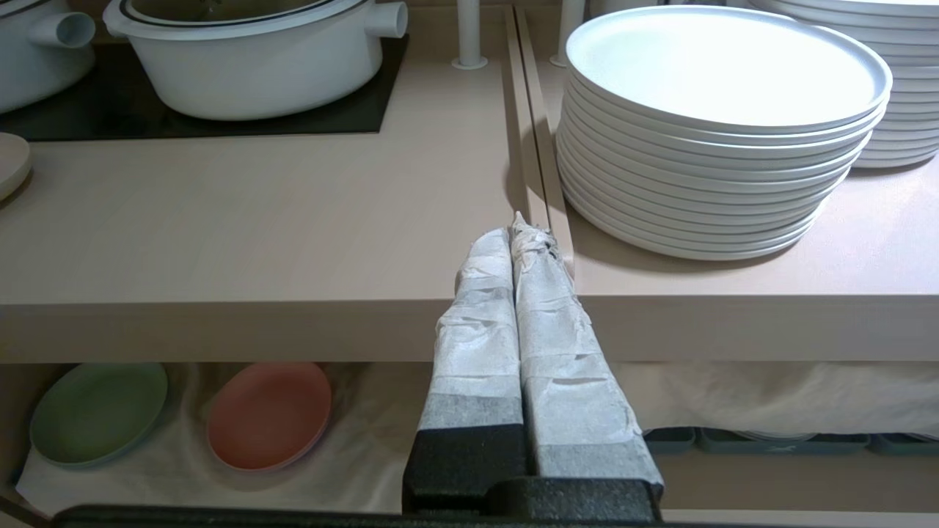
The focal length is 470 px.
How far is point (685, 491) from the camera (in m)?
0.711
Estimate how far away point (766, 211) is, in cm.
34.3
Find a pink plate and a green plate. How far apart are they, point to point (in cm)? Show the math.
Pink plate: pixel (268, 416), depth ~ 74.9 cm
Green plate: pixel (96, 415), depth ~ 75.9 cm
Gap in the image plane ~ 28.7 cm
Depth gap = 75.9 - 74.9 = 1.0 cm
Straight-line distance = sqrt(gap in the image plane**2 + depth gap**2) = sqrt(28.7**2 + 1.0**2) = 28.7 cm
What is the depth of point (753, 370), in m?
0.616
